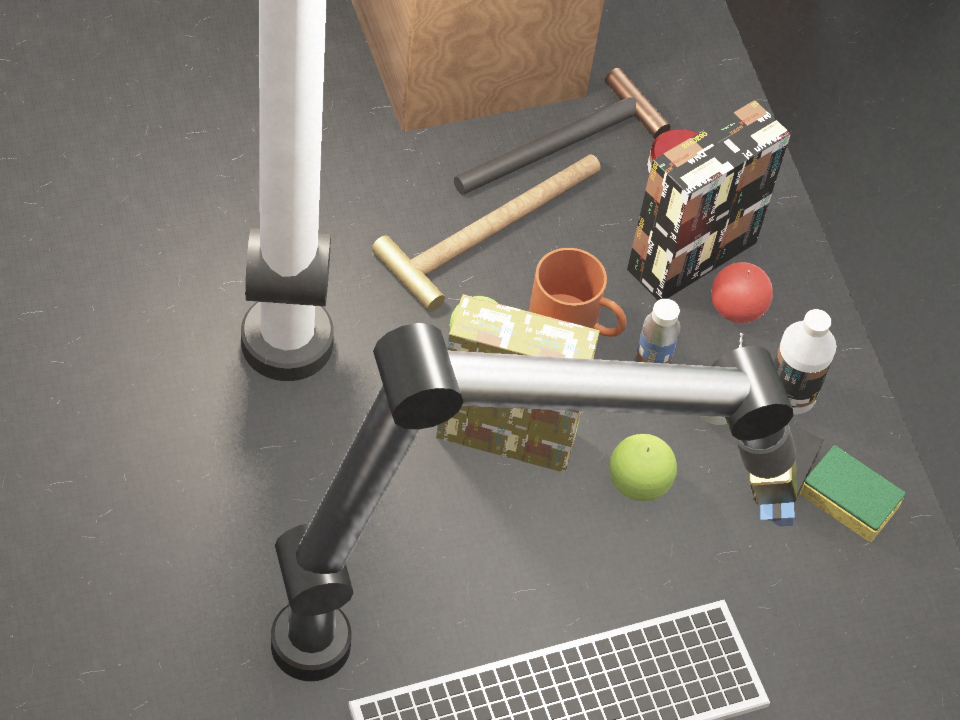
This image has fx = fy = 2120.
The sponge located at column 852, row 493 appears at a camera distance of 2.4 meters.
The distance from the hammer located at column 571, row 133 to the spot at column 616, row 82 is 0.1 meters.
The z-distance from the camera to the spot at column 314, row 623 is 2.2 meters.
